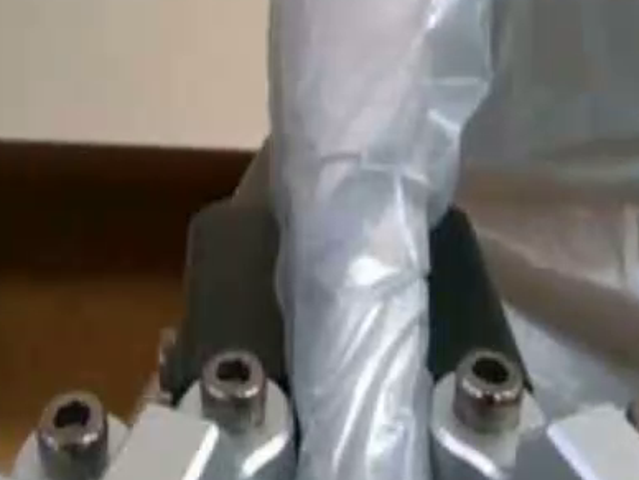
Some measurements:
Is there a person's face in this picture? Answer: No, there is no face in view.
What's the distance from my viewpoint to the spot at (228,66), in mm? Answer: Approx. 318 mm.
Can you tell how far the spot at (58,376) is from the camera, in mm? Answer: Approx. 515 mm.
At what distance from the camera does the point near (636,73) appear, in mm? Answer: Approx. 158 mm.
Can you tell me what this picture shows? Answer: A close-up of a gripper with dark fingers and metal bolts, with crinkled translucent plastic between the fingers and a brown and cream background behind.
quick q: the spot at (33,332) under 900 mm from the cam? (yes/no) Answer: Yes.
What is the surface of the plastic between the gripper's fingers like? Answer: It is shiny and wrinkled, with creases that catch the light.
